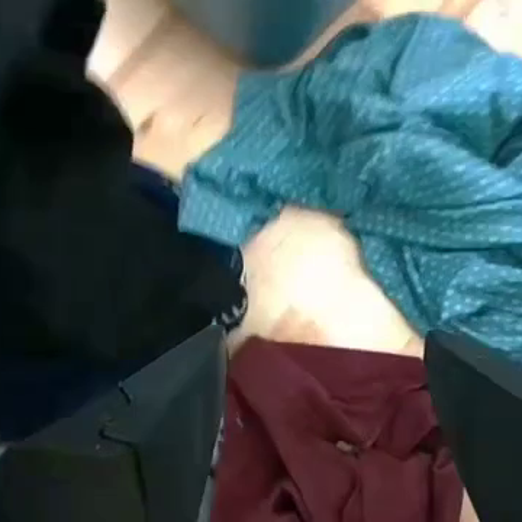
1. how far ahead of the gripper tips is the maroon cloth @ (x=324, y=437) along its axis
about 17.6 cm
